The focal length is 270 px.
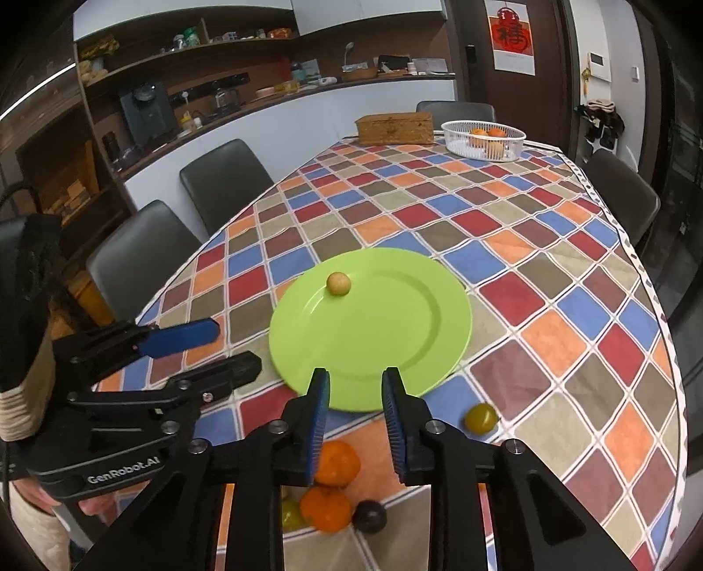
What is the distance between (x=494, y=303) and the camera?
290 mm

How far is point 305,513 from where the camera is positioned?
15.2 centimetres

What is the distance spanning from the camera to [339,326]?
305mm

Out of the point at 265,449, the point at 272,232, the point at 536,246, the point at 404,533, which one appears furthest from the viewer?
the point at 272,232

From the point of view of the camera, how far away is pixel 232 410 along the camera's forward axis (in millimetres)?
255

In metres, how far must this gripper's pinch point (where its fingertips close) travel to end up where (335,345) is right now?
0.160

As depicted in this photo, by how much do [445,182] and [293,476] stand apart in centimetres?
59.7

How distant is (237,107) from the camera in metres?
1.237

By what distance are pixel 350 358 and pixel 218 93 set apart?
1.769 m

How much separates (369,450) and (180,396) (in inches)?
6.59

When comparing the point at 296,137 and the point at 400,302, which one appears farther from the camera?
the point at 296,137

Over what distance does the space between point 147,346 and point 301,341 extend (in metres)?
0.175

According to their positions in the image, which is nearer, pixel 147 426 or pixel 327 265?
pixel 147 426

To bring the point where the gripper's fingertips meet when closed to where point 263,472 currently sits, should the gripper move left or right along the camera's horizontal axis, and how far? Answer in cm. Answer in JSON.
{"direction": "left", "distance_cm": 2.6}

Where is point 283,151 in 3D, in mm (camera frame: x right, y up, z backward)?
(-408, 859, -1327)

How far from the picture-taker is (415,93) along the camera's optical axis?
1.382 m

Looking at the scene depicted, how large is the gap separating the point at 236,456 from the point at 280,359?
0.207 meters

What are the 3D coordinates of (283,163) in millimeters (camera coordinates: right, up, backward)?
(-410, 787, -1351)

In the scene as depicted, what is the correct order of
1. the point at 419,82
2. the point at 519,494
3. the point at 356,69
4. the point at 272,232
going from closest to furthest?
1. the point at 519,494
2. the point at 272,232
3. the point at 419,82
4. the point at 356,69

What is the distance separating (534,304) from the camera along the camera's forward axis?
0.908 ft

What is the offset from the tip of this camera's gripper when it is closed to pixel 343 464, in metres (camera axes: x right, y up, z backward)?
(-0.010, -0.085, -0.049)

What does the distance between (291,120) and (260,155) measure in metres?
0.362

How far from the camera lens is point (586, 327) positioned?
0.777ft

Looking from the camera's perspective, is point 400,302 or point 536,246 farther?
point 536,246

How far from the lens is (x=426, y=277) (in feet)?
1.040

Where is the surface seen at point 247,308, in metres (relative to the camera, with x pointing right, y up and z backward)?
(-0.153, -0.009, -0.361)

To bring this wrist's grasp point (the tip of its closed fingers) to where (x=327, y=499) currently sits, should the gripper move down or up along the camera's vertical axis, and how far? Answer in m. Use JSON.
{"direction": "down", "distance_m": 0.105}
